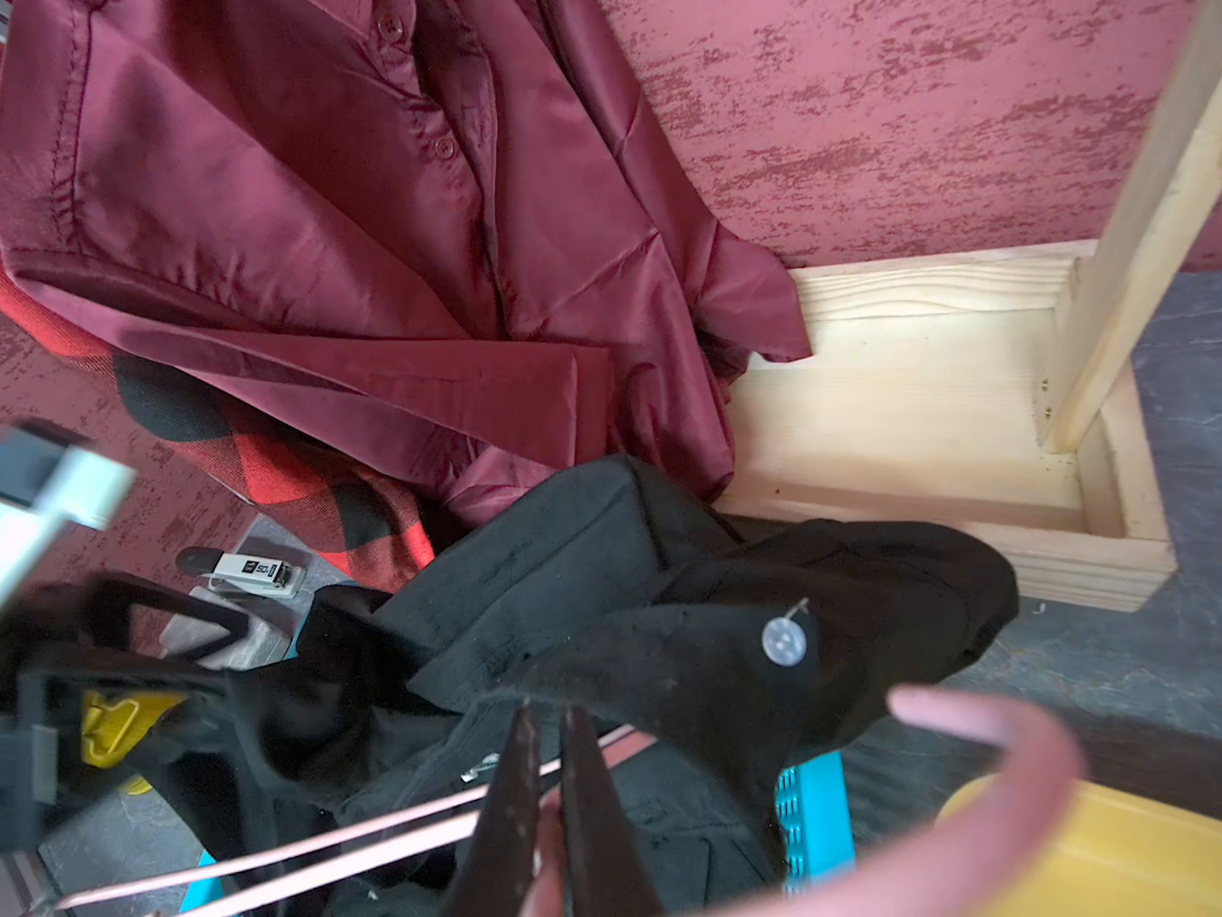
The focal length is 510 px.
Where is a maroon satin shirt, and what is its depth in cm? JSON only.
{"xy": [371, 208], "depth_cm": 28.6}
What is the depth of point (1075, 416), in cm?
31.1
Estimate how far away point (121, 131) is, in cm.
18.0
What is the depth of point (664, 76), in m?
0.416
